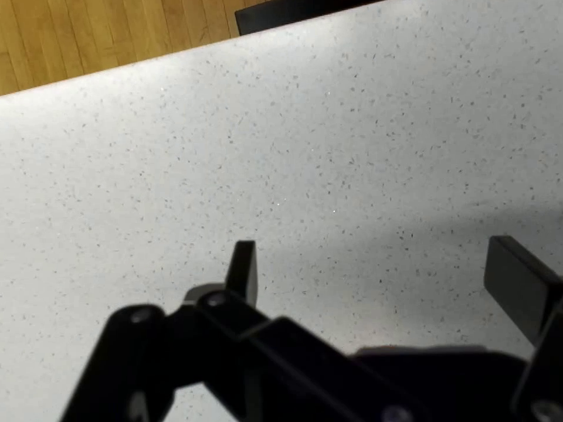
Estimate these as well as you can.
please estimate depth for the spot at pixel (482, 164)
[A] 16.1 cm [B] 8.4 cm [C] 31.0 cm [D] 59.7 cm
[C] 31.0 cm
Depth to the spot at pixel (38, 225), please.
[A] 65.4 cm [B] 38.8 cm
[B] 38.8 cm
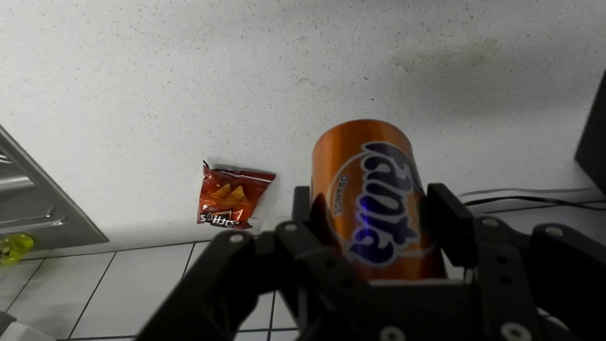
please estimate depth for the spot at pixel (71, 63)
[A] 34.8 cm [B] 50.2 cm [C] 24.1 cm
[B] 50.2 cm
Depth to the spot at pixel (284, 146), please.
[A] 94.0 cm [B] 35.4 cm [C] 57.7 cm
[C] 57.7 cm
